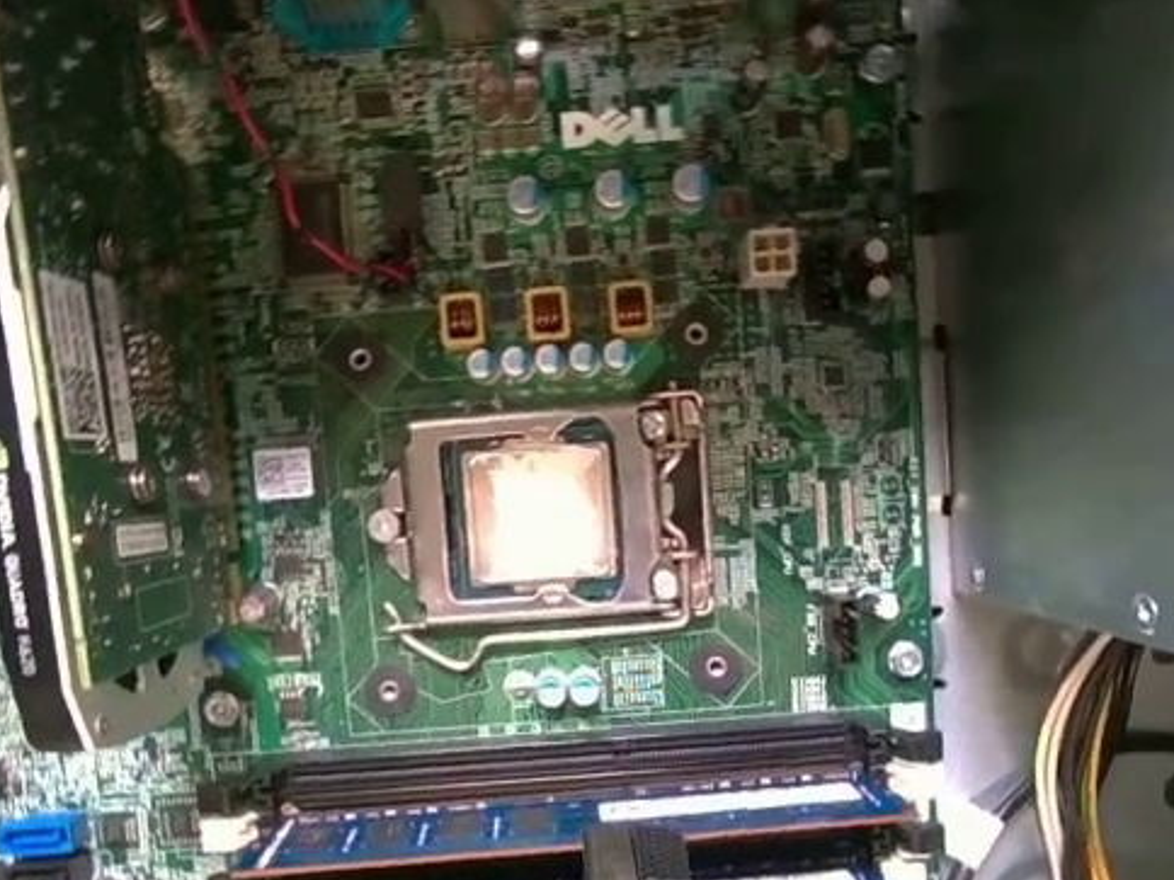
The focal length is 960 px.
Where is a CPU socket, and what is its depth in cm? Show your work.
Pixel: (522, 520)
Opposite edges: (386, 551), (707, 514)
Size in the image = √((707 - 386)² + (551 - 514)²) = 323 px
True size ≈ 7.2 cm
Distance = focal length · true size / size in the image = 960 · 7.2 / 323 = 21.4 cm
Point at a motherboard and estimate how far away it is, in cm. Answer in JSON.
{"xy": [415, 357], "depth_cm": 21.4}
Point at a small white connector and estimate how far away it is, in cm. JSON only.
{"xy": [772, 248], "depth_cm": 20.1}
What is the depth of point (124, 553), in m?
0.162
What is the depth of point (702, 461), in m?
0.213
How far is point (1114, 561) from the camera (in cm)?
16.0
